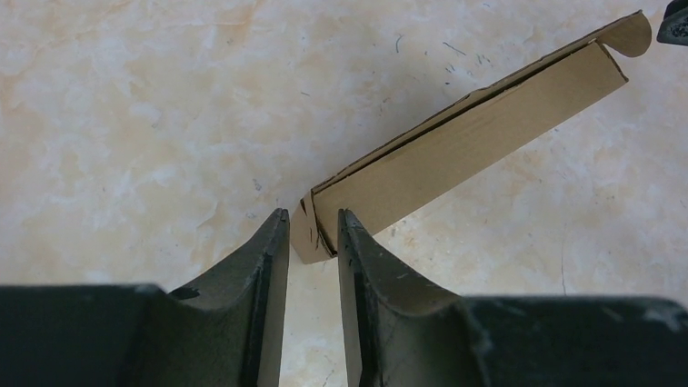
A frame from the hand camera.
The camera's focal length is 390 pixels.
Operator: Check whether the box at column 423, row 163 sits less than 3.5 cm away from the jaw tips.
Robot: no
